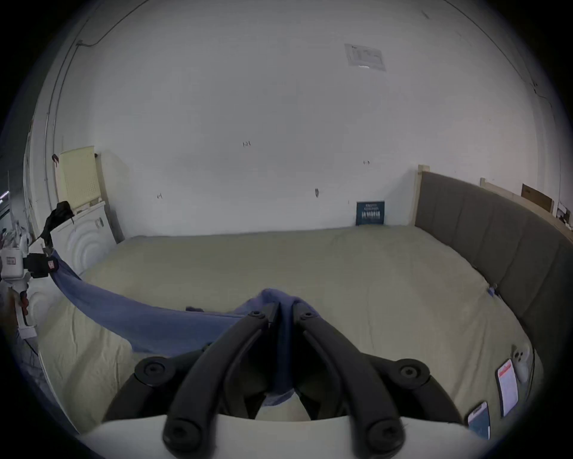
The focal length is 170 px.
viewer distance to the point at (207, 299): 44.7 centimeters
the point at (263, 160) distance from lens: 79.9 centimeters
camera range to the point at (190, 161): 79.7 centimeters
distance from camera to the point at (263, 85): 63.7 centimeters
relative depth the point at (336, 250) wrt the point at (400, 321): 34.2 centimeters
the point at (315, 160) z-depth: 79.1 centimeters
point-to-point distance the point at (263, 85)–the point at (263, 160): 40.4 centimeters
